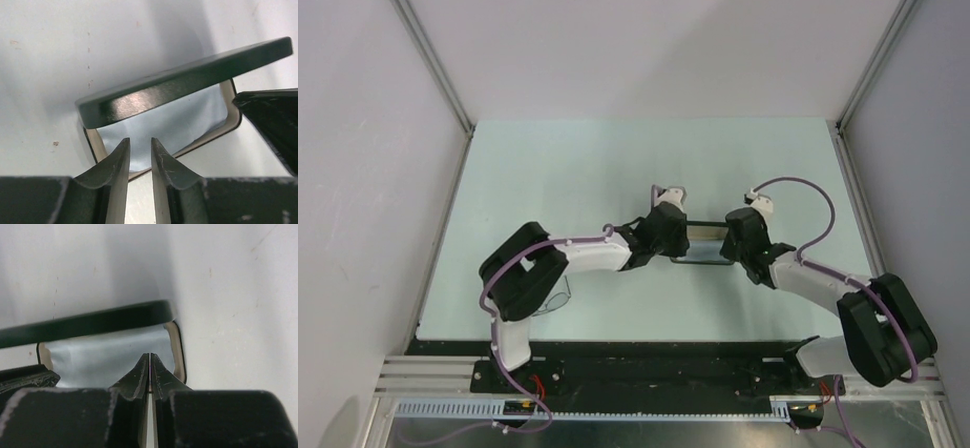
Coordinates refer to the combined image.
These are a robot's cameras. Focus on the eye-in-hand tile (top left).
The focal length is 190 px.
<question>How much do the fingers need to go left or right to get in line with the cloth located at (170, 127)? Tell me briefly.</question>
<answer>Something like 1.2 inches to the right.</answer>
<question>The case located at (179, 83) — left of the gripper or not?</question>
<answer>No.</answer>
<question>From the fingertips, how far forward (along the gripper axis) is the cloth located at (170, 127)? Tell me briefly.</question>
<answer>About 1.3 inches along the axis.</answer>
